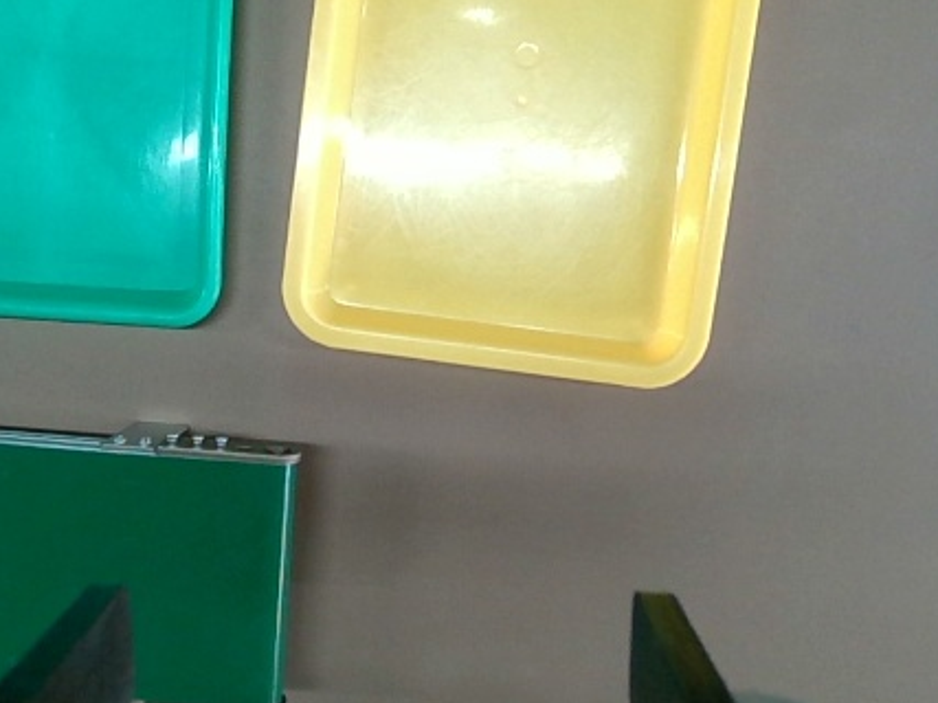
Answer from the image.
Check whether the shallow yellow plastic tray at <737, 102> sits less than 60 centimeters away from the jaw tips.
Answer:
Yes.
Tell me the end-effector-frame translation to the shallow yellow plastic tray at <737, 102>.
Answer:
19.0 centimeters right, then 13.9 centimeters up, then 36.3 centimeters forward.
